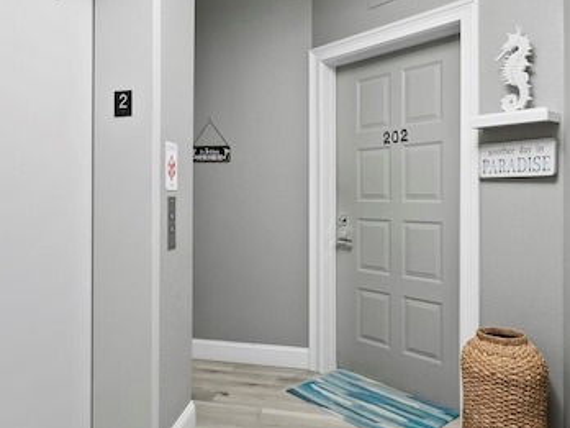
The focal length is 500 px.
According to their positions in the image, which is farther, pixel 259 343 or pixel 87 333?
pixel 259 343

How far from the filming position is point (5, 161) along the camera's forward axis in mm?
1334

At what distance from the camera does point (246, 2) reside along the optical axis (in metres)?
3.20

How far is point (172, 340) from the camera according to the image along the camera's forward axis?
207 centimetres

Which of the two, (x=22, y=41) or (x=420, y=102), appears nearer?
(x=22, y=41)

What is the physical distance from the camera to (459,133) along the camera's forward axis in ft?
8.43

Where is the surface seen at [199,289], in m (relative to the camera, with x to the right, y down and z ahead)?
(-0.60, 0.51, 3.39)

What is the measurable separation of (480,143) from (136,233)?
5.23ft

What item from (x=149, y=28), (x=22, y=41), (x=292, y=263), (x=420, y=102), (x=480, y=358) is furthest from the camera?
(x=292, y=263)

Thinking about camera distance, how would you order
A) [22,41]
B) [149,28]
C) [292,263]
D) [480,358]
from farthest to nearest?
1. [292,263]
2. [480,358]
3. [149,28]
4. [22,41]

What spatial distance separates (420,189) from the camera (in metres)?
2.76

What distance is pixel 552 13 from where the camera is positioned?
6.97 feet

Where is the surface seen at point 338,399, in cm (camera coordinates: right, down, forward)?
(27, 99, 275)

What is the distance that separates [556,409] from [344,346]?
4.09 feet

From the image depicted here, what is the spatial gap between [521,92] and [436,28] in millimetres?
592

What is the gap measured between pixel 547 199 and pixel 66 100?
194 cm

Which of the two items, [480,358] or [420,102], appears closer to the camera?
[480,358]

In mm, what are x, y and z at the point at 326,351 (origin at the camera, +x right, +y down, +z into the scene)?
(249, 852, 3177)

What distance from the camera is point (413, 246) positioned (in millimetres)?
2801

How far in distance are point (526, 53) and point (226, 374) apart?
2.37 meters

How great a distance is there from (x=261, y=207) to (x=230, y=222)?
24cm

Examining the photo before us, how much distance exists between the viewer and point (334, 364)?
3.22m

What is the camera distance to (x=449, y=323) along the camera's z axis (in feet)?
8.66
